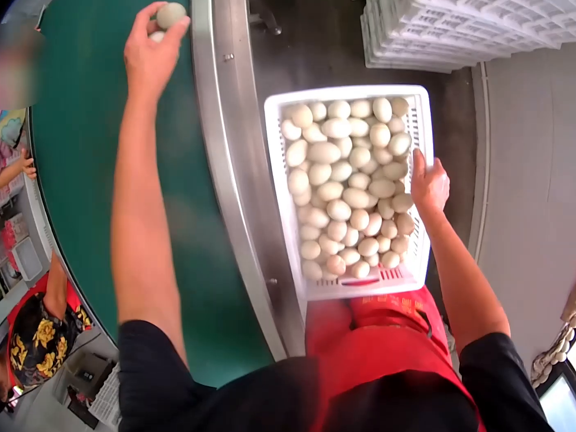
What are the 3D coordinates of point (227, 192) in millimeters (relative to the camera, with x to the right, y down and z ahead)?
(-102, -40, 412)

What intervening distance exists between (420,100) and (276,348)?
24.87 inches

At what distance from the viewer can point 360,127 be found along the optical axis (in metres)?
0.479

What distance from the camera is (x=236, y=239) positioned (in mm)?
447

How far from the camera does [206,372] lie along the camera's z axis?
0.689 m

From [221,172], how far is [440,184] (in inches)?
15.94

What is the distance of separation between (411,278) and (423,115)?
15.47 inches

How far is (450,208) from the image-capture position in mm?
1298

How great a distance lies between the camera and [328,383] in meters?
0.242

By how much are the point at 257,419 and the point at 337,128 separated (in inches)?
19.81

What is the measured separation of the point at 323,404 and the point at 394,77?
1286 mm

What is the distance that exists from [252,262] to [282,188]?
0.553 ft

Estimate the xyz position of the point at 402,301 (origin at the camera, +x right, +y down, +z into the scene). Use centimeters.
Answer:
(28.0, 21.2, 55.1)

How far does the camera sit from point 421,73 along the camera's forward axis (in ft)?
3.242

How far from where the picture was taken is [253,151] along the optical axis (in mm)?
598

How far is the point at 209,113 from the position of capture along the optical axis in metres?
0.368

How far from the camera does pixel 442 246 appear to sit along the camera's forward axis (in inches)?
15.05

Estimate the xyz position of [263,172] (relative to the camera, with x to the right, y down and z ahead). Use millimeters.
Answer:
(-61, -106, 606)
